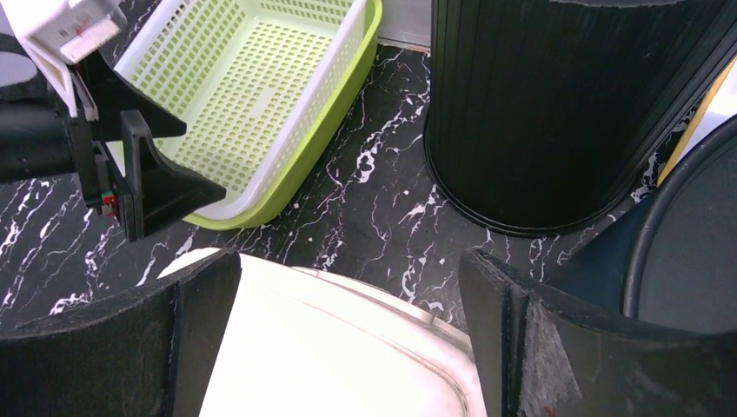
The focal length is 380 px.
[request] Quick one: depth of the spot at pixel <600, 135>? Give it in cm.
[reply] around 23.8 centimeters
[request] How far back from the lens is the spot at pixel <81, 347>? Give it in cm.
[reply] around 6.4 centimeters
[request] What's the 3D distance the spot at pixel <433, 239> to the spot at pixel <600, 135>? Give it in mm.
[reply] around 210 millimeters
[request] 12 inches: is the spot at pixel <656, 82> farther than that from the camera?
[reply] no
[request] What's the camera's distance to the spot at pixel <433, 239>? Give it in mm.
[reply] around 417 millimeters
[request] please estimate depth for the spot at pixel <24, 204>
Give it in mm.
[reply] around 563 millimeters
